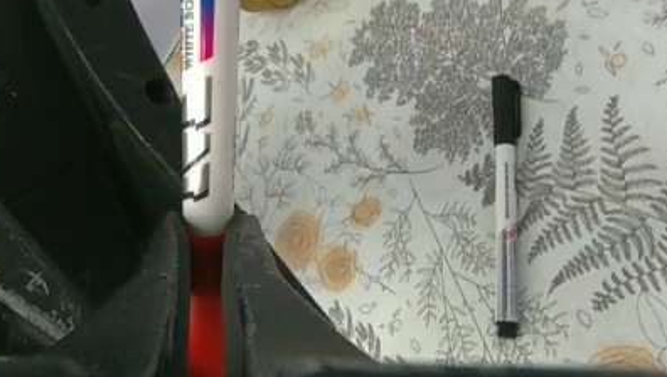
[request] How far back from the point at (447, 285) is the point at (319, 71) along the optical axis (centimeters)? Digits only.
[reply] 11.4
[request] For this image, determine the depth of the point at (202, 217). [centimeters] Digits only.
[reply] 13.5
[request] Need the closer of the point at (635, 192) and the point at (101, 185) to the camera.
[reply] point at (101, 185)
[request] I'd like the distance from the camera to the point at (457, 285). [centimeters] Digits only.
[reply] 40.5
[request] What distance separates the point at (260, 137) from the camera (centimeters)? Digits only.
[reply] 54.3
[request] distance from the point at (101, 185) to the point at (447, 285) (centimeters)? Digits only.
[reply] 26.2
